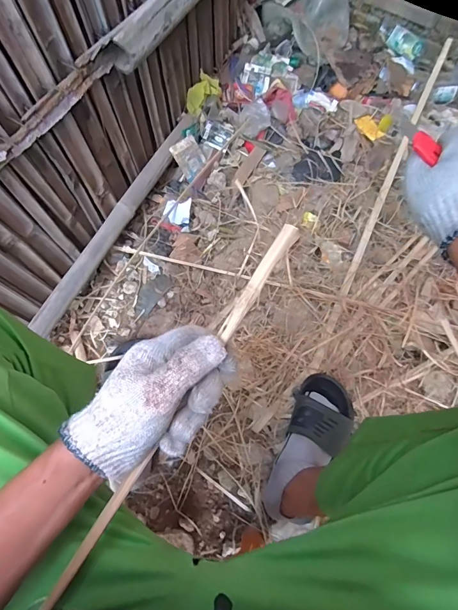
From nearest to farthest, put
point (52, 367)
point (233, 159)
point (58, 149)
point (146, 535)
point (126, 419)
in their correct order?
point (126, 419) < point (146, 535) < point (52, 367) < point (58, 149) < point (233, 159)

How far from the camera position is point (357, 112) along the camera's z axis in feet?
3.20

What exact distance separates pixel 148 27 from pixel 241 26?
494 mm

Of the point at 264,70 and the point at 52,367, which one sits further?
the point at 264,70

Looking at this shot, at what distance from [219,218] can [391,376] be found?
22.06 inches

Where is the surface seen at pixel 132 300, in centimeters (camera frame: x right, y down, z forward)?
(-23.1, -1.2, 87.3)

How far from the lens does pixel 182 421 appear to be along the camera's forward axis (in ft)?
1.01

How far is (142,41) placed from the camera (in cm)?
63.2

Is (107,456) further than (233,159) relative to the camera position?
No

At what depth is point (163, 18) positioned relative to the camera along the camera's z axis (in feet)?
2.16

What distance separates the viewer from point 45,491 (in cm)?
28.7

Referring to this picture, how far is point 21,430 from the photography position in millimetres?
351

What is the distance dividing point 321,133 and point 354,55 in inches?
10.80

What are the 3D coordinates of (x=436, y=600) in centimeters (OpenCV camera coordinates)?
(16.7, 23.7, 29.2)

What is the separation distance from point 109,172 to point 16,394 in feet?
1.96

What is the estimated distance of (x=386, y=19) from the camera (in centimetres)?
104.1

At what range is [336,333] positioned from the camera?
81.2cm

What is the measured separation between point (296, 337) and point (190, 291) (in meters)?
0.27

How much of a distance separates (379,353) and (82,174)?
0.73m

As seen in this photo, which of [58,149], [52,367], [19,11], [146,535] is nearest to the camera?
[146,535]

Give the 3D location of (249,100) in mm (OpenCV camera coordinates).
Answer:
(56, -554, 983)

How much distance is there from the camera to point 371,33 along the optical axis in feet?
3.58

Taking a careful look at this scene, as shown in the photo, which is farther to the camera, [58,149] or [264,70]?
[264,70]
